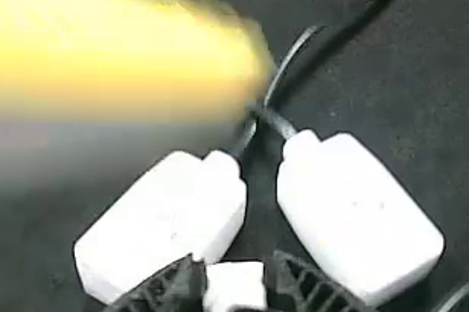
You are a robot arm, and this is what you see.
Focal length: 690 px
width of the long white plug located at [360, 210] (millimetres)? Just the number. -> 34
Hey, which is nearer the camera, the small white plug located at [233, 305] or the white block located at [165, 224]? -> small white plug
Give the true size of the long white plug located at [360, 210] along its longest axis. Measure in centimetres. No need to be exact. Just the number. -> 6
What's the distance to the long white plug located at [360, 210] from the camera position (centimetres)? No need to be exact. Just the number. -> 20
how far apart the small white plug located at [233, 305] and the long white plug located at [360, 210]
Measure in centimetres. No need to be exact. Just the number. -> 9
